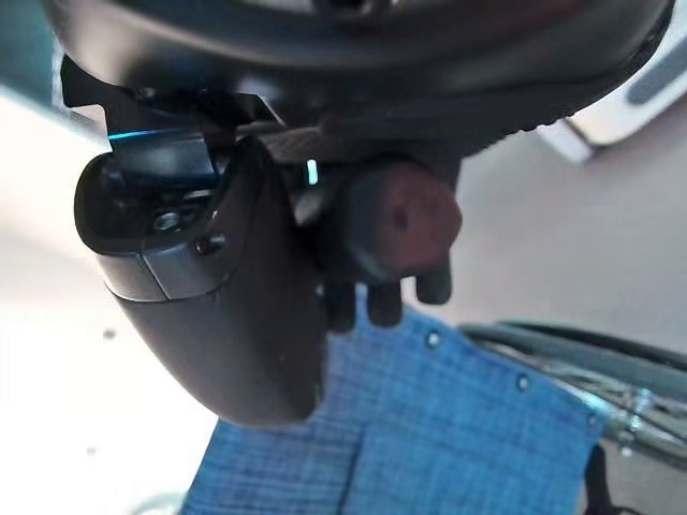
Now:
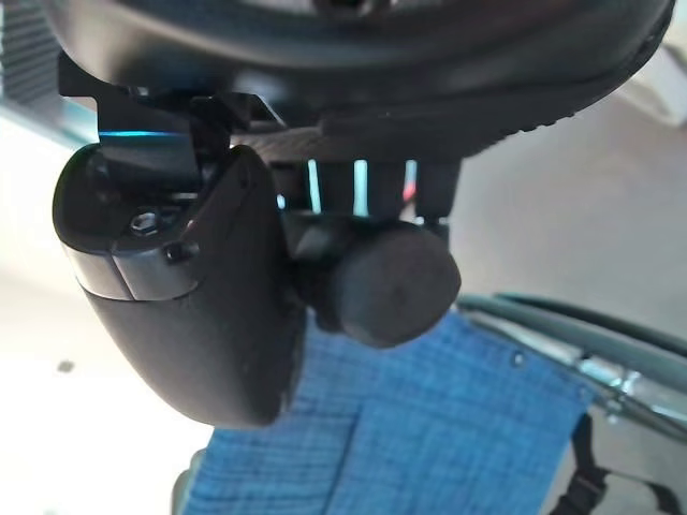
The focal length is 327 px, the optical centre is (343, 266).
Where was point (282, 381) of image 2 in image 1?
on the gripper
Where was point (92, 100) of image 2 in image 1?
on the gripper
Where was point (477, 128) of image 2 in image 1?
on the gripper
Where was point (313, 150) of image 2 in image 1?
on the gripper
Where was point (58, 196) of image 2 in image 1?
on the gripper
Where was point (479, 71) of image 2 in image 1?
on the gripper
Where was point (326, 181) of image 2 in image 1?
moved
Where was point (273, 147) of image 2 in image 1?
on the gripper
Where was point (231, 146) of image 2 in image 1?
on the gripper
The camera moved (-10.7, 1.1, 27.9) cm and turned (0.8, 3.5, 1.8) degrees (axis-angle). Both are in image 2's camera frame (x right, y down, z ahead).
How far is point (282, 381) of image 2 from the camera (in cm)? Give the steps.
Same point in image 1: it moves with the camera, so can't triangulate
Depth by eye ≈ 8.7 cm
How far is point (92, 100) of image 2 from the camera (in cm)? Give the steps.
Same point in image 1: it moves with the camera, so can't triangulate
Depth by eye ≈ 5.7 cm
